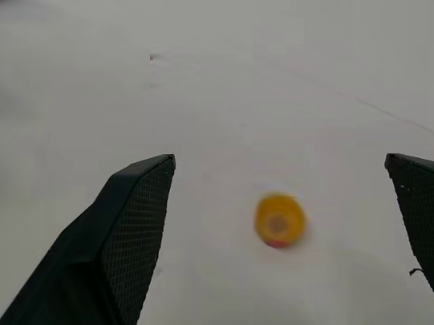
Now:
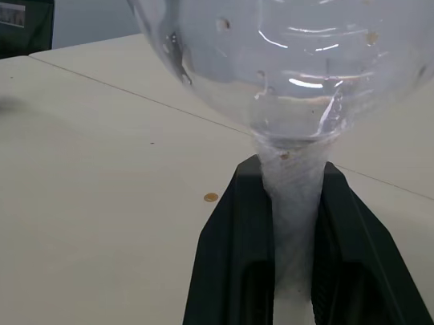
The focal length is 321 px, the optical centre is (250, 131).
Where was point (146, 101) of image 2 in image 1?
out of view
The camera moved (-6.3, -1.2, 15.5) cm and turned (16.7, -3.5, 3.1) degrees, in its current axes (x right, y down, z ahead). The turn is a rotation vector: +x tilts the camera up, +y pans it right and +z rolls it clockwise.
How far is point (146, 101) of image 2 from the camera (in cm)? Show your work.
Same point in image 1: out of view, so can't triangulate
Depth ≈ 32.8 cm
